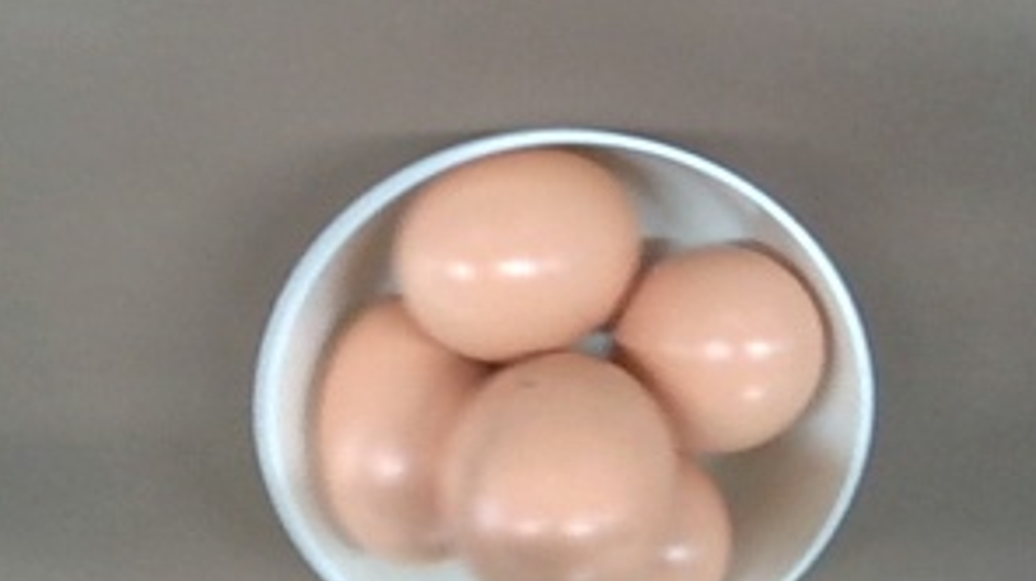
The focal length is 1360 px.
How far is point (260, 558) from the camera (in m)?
0.33
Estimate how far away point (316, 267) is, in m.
0.26
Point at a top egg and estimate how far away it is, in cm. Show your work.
Pixel: (519, 253)
Edge pixels: (395, 281), (638, 229)
Apparent size = sqrt((638 - 395)^2 + (281 - 229)^2) = 249 px
Real size: about 4.7 cm
Depth = focal length * real size / apparent size = 1360 * 4.7 / 249 = 25.7 cm
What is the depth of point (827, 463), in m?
0.27
